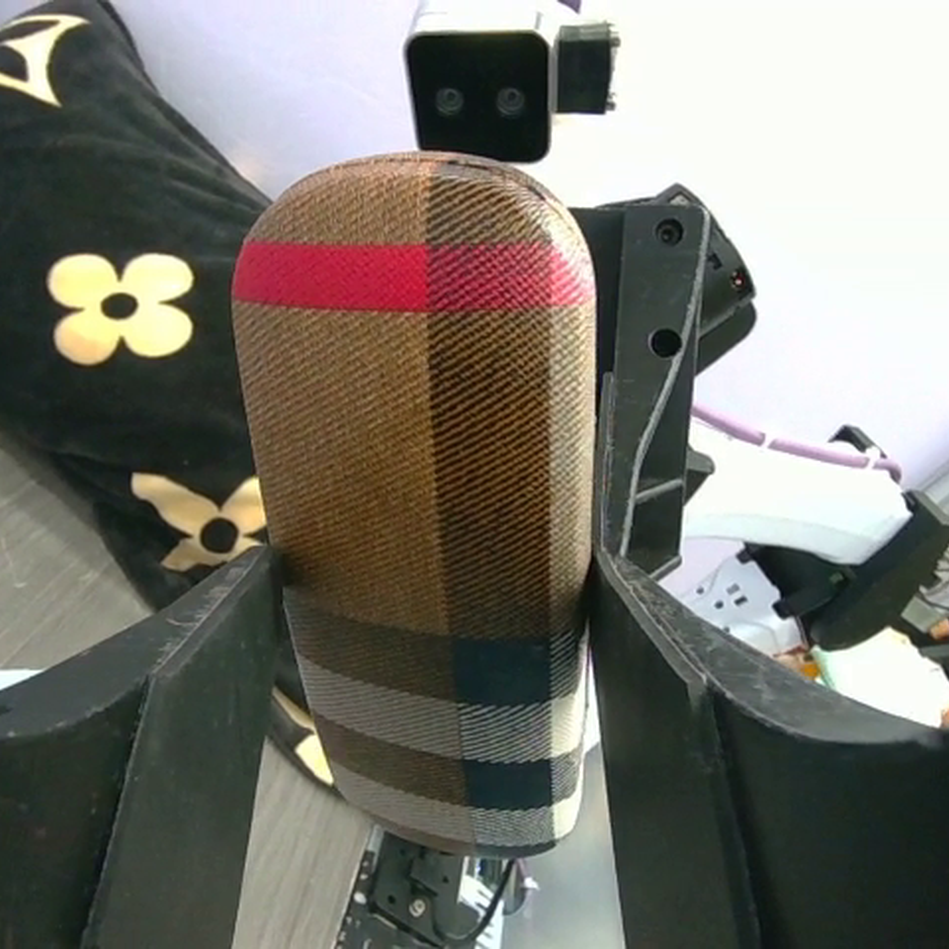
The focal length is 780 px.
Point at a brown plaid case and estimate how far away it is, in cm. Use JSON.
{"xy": [416, 287], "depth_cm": 11.0}
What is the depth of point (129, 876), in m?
0.07
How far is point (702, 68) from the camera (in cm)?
64.7
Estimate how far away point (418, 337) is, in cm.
11.2
